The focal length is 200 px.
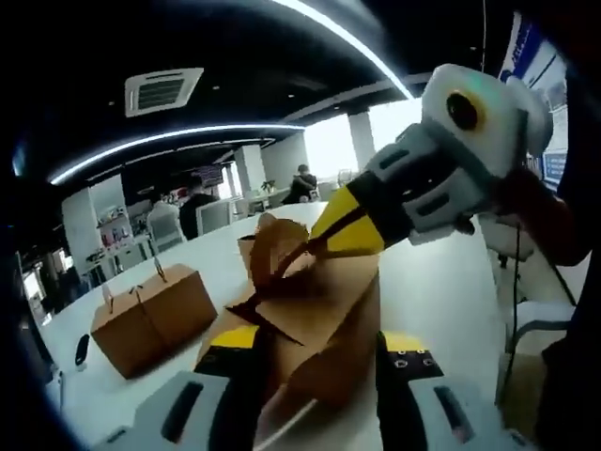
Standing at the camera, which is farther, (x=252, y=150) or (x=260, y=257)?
(x=252, y=150)

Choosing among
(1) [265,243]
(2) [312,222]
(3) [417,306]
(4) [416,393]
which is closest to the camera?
(4) [416,393]

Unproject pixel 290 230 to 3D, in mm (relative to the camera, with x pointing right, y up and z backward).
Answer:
(-16, 7, -134)

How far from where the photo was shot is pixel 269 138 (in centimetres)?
509.7

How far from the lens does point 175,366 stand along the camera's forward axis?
163 mm

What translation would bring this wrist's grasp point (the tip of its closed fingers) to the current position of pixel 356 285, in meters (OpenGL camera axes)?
(0.032, 0.019, -0.013)

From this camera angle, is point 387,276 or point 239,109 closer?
point 387,276

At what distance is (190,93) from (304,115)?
2956 millimetres

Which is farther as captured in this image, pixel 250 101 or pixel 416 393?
pixel 250 101

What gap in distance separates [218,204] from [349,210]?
1650mm

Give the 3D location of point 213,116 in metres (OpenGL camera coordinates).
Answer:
(-1.948, 2.395, -2.896)

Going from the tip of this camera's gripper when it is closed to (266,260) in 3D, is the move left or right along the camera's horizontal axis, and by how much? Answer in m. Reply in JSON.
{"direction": "left", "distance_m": 0.030}

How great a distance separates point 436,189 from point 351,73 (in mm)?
3733

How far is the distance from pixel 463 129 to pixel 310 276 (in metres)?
0.147

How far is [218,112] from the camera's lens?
2.791 meters

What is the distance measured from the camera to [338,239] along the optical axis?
12.6cm

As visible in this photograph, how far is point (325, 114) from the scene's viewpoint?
13.783 feet

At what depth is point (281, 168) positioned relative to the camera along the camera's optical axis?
5.590 metres

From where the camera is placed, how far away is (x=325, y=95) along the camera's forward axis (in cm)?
329.9

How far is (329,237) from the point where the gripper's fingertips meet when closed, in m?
0.056

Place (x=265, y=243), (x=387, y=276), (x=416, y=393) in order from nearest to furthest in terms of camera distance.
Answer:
1. (x=416, y=393)
2. (x=265, y=243)
3. (x=387, y=276)

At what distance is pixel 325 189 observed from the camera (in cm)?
468.1

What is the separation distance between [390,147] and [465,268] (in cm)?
25.2

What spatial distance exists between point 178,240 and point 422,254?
2.769 m

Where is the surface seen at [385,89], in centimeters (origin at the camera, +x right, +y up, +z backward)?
(147.9, 317.7, -305.9)

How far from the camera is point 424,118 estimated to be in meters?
0.107

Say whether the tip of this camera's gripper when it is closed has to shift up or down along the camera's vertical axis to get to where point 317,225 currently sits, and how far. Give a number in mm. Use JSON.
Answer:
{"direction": "up", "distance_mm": 62}
